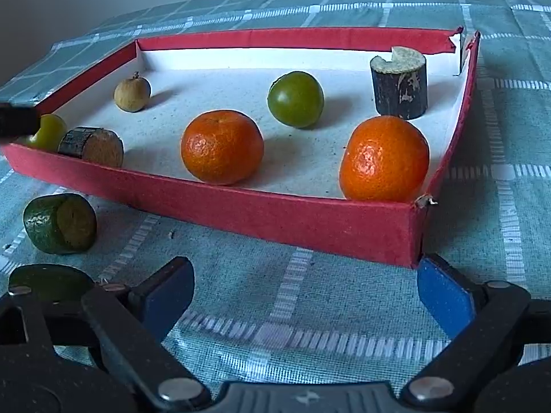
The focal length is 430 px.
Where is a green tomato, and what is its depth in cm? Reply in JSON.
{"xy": [296, 96], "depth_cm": 25.4}
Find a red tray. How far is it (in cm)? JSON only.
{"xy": [293, 202], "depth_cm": 16.3}
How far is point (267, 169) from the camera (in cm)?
23.9
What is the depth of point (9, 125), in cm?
16.1
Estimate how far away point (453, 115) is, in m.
0.252
